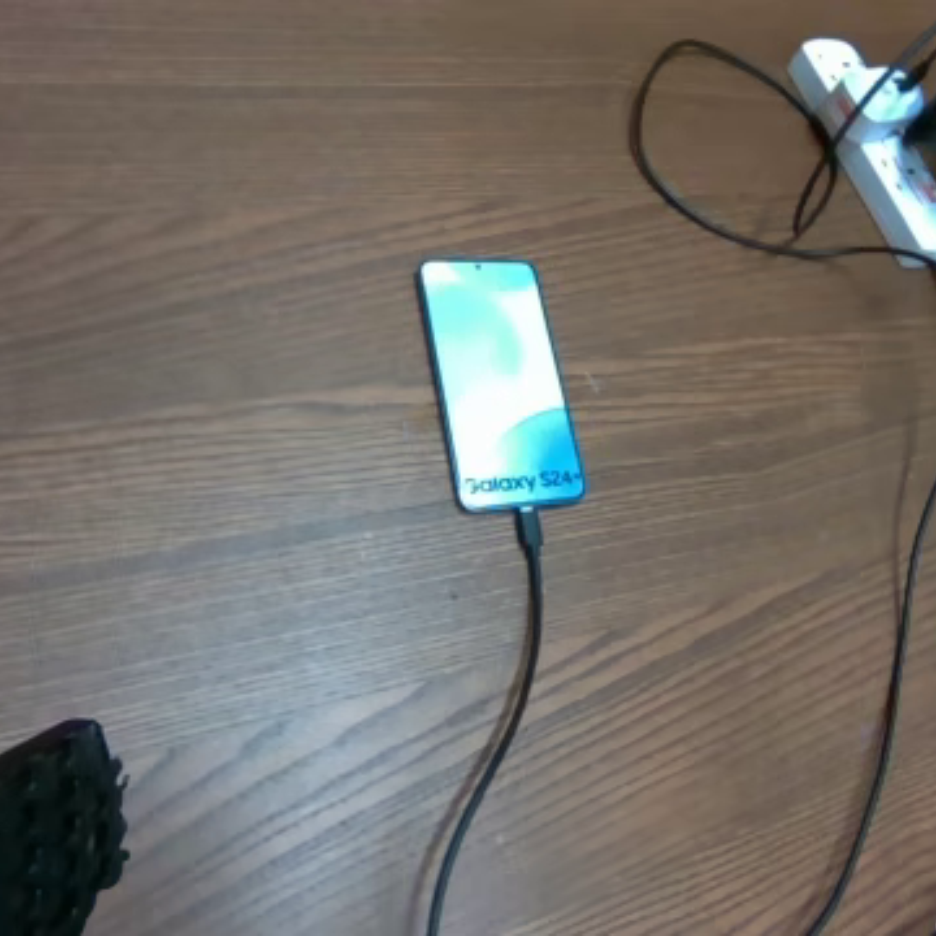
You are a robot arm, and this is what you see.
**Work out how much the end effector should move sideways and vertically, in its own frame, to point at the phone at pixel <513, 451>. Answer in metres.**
0.009 meters left / 0.128 meters down

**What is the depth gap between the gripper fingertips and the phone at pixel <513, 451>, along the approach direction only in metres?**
0.362 meters

